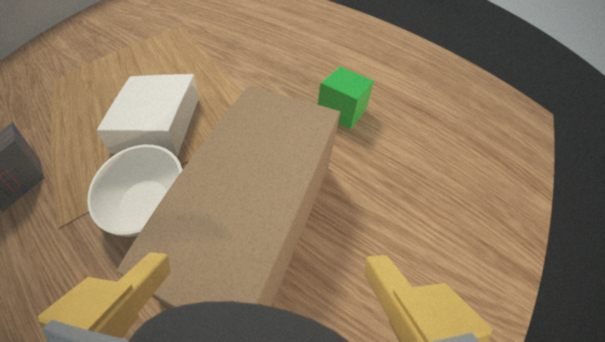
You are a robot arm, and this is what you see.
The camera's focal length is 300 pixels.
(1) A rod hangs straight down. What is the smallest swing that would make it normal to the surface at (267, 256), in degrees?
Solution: 0
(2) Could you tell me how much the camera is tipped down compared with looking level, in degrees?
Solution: 53
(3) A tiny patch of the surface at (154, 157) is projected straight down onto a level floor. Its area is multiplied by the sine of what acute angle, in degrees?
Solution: 26
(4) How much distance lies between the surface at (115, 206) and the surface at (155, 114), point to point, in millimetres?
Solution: 109
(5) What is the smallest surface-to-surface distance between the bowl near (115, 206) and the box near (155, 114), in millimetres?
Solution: 13
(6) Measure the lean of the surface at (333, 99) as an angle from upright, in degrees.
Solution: 0
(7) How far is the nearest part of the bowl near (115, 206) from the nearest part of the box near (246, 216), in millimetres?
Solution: 17
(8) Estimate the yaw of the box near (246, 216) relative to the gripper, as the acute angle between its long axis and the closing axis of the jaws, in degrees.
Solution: 68
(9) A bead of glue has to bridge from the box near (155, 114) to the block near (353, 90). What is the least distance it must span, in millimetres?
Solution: 158
